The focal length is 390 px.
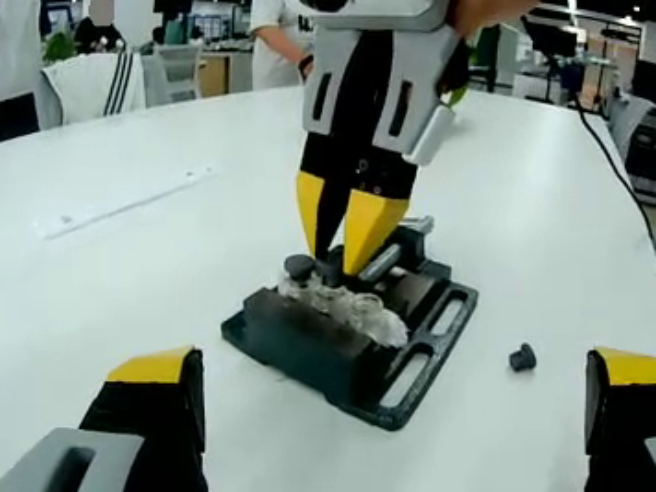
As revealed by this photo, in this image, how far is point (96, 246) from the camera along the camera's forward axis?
14.45 inches

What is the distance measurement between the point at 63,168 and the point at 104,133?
25.8 cm

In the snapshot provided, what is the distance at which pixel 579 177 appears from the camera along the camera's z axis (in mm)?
637

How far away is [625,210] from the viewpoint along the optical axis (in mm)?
494

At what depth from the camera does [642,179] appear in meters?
2.11

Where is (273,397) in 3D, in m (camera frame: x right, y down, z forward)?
(-0.036, 0.094, 0.228)

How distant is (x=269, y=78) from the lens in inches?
65.77

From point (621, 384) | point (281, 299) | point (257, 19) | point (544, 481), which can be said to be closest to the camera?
point (621, 384)

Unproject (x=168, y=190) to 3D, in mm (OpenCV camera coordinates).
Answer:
(-223, -69, 507)

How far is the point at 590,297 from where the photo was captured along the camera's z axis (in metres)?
0.31

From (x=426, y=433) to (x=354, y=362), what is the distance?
0.06 meters

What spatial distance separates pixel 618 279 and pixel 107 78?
1.28m

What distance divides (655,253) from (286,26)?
5.333 feet

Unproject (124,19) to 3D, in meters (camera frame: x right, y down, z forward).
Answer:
(-2.782, -2.739, 3.924)

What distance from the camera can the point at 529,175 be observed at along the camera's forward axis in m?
0.63

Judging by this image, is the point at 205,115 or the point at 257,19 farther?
the point at 257,19

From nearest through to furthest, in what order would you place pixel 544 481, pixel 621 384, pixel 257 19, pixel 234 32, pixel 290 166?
pixel 621 384
pixel 544 481
pixel 290 166
pixel 257 19
pixel 234 32

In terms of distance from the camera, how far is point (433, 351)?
9.81 inches

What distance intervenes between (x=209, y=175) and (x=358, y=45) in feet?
1.42

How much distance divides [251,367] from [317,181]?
130 mm

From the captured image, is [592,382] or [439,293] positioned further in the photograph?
[439,293]

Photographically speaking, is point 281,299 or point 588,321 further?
point 588,321

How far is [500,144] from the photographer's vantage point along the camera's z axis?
0.83 meters
